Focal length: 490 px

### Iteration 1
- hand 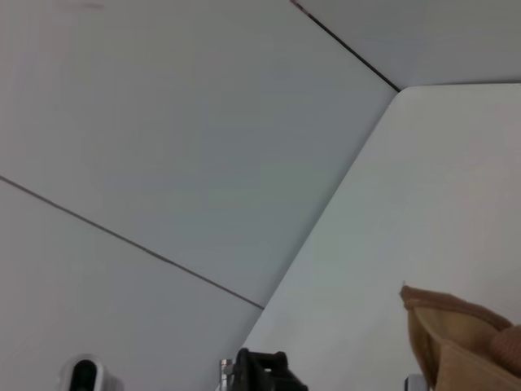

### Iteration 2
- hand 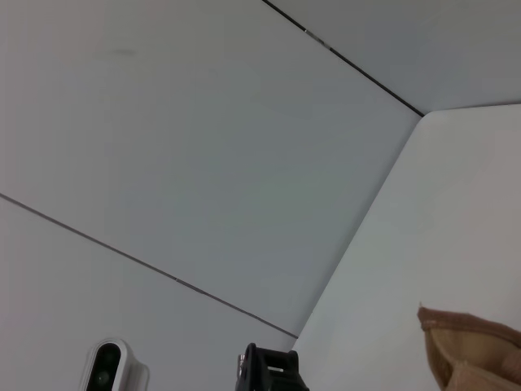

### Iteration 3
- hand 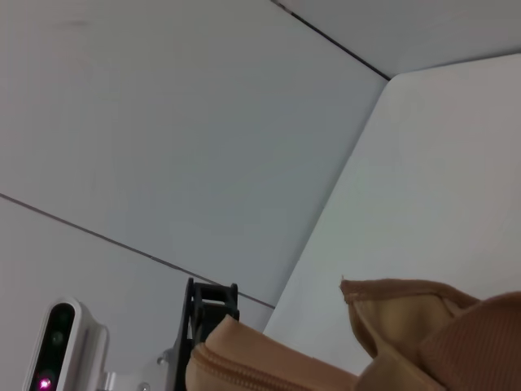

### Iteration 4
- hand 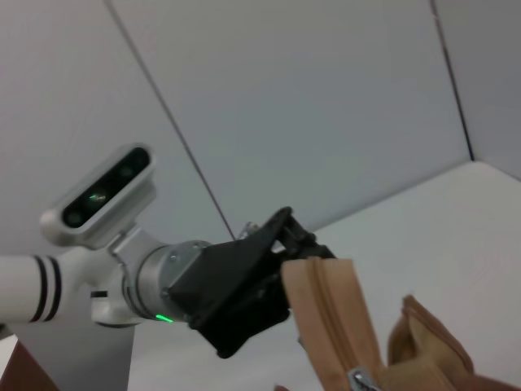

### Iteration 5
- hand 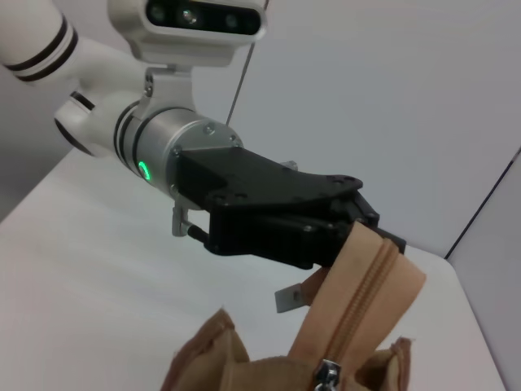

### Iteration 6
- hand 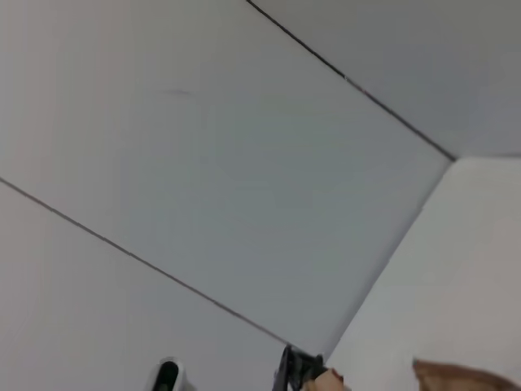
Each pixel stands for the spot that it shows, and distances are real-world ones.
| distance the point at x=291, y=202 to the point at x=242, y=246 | 99 millimeters |
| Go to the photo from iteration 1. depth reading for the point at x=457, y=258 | 494 millimeters |
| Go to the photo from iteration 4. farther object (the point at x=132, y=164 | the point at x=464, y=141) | the point at x=464, y=141 |
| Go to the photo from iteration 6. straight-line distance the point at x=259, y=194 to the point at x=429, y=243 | 258 millimeters |
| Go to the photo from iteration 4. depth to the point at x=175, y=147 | 698 millimeters |
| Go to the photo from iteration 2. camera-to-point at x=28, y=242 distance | 626 millimeters |
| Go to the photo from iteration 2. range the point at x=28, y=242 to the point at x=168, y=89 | 263 millimeters |
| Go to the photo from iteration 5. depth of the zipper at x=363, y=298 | 171 millimeters |
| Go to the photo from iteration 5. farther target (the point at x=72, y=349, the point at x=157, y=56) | the point at x=72, y=349 |
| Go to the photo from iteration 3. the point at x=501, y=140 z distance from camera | 496 millimeters |
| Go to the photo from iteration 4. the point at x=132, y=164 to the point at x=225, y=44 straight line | 358 millimeters |
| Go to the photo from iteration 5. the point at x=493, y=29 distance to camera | 604 millimeters |
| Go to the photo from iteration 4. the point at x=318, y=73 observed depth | 683 millimeters |
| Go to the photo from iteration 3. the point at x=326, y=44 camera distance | 718 millimeters |
